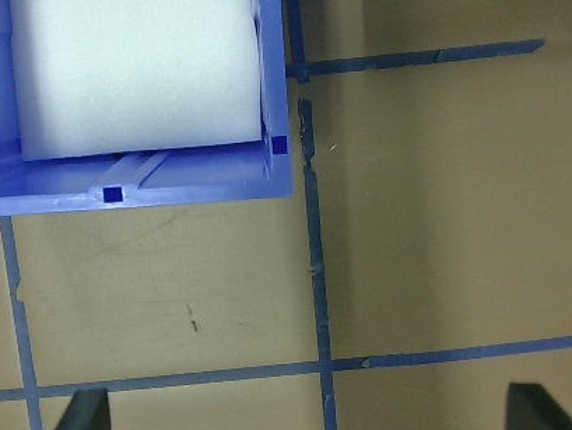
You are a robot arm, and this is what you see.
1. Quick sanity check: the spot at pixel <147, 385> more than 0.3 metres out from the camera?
Yes
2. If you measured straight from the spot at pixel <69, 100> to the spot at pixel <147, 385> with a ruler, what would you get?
It comes to 0.243 metres.
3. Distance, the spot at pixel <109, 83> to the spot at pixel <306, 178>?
Looks like 0.165 metres.
